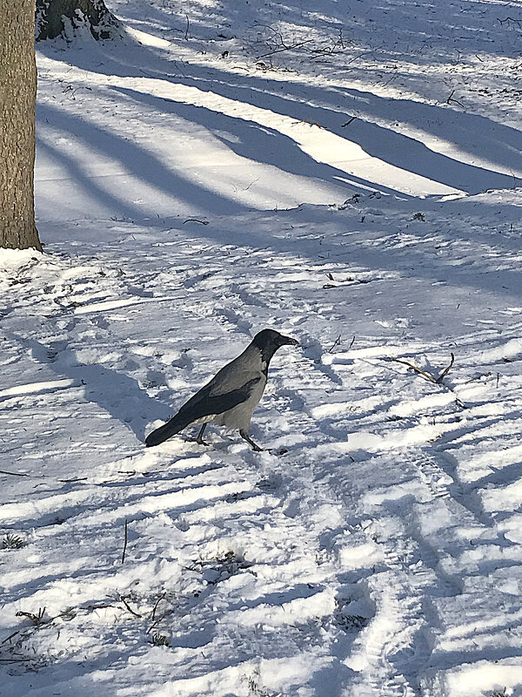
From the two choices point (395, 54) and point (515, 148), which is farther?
point (395, 54)

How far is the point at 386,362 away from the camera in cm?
484

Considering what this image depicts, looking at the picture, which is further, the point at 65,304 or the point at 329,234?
the point at 329,234

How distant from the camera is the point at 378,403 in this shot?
14.2ft

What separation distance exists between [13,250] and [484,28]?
48.0ft

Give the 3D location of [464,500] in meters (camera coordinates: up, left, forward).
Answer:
(-0.62, -0.83, 3.45)

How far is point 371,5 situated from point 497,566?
739 inches

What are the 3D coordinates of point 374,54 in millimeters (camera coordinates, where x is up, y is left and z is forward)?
(5629, -2176, 16156)

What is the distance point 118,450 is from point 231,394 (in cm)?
59

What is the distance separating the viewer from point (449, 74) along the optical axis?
14.9 m

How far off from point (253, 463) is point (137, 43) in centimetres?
1361

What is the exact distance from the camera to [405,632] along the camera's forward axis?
8.98 feet

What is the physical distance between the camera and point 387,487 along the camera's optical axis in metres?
3.55

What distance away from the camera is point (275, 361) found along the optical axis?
4980mm

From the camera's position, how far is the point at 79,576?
3.00 metres

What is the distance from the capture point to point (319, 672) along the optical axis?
2594 mm

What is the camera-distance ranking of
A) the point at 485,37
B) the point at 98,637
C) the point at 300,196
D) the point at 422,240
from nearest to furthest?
1. the point at 98,637
2. the point at 422,240
3. the point at 300,196
4. the point at 485,37

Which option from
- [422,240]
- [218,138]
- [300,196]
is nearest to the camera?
[422,240]

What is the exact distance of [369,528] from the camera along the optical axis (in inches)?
130

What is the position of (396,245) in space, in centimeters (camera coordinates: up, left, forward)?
(88, -115, 716)

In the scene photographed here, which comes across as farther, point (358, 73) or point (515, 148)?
point (358, 73)

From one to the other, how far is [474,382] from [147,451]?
182 cm

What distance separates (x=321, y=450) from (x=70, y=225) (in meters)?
5.29
